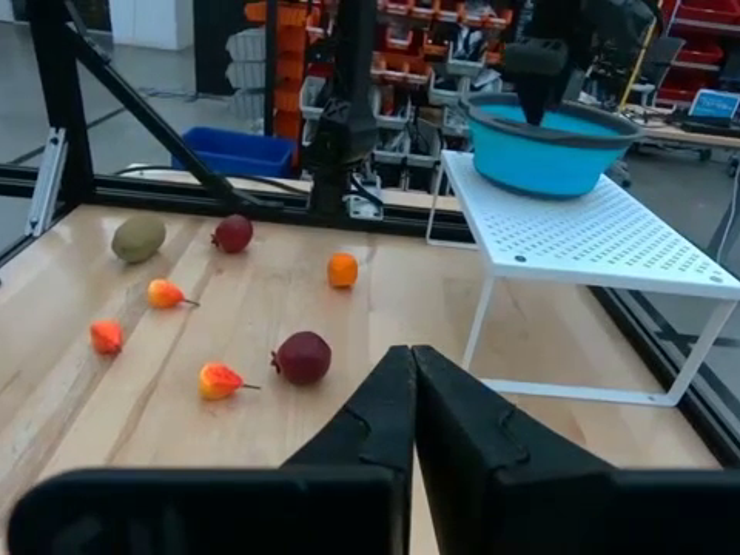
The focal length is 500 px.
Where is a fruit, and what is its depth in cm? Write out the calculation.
Position in the image: (301, 359)
Edge pixels: (287, 378), (321, 338)
Size in pixels = √((321 − 287)² + (378 − 338)²) = 52 px
Physical size ≈ 4.5 cm
Depth = focal length × physical size ÷ size in pixels = 500 × 4.5 ÷ 52 = 43.3 cm
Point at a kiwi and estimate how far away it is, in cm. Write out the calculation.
Position in the image: (139, 233)
Edge pixels: (119, 258), (158, 218)
Size in pixels = √((158 − 119)² + (258 − 218)²) = 56 px
Physical size ≈ 6.7 cm
Depth = focal length × physical size ÷ size in pixels = 500 × 6.7 ÷ 56 = 59.8 cm
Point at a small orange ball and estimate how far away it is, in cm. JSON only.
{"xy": [343, 267], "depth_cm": 58.8}
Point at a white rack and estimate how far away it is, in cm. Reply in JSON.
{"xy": [592, 239], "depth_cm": 46.4}
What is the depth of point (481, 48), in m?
2.086
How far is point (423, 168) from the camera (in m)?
2.269
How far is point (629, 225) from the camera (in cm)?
50.7
